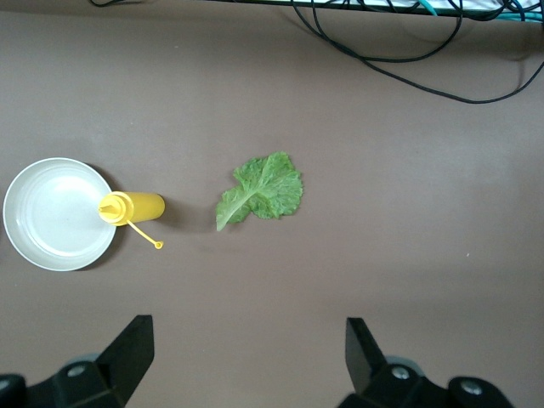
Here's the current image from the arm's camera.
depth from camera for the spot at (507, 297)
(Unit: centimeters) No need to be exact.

60 cm from the camera.

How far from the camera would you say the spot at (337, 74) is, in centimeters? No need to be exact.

The spot at (337, 74) sits about 58 cm away.

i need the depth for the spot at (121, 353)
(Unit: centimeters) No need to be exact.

The camera is 12 cm from the spot at (121, 353).

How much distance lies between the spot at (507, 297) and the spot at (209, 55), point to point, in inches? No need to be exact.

Approximately 27 in.

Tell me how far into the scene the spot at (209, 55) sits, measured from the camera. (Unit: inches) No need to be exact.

23 in from the camera.

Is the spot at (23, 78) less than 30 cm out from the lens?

no

